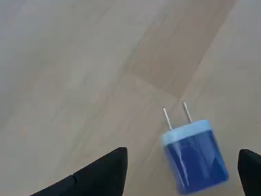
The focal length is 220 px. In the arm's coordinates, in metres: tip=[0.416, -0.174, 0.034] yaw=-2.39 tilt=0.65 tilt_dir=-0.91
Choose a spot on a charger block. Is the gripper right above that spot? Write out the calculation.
Charger block: at (195, 158)
Where the gripper would land: (179, 160)
Offset right in the picture ≈ 0.009 m
Offset up in the picture ≈ 0.001 m
Picture right, in the arm's axes = (cos(yaw), sin(yaw)) = (cos(-2.39), sin(-2.39)) = (-0.731, -0.683)
Picture up, in the arm's axes = (-sin(yaw), cos(yaw)) = (0.683, -0.731)
Move = offset right × picture right + offset up × picture up = 0.009 × (-0.731, -0.683) + 0.001 × (0.683, -0.731) = (-0.006, -0.007) m
New position = tip + move = (0.416, -0.174) + (-0.006, -0.007) = (0.410, -0.181) m
Length of the move = √((-0.006)² + (-0.007)²) = 0.009 m
Lined up (within 0.02 m)? 0.009 < 0.02, so yes
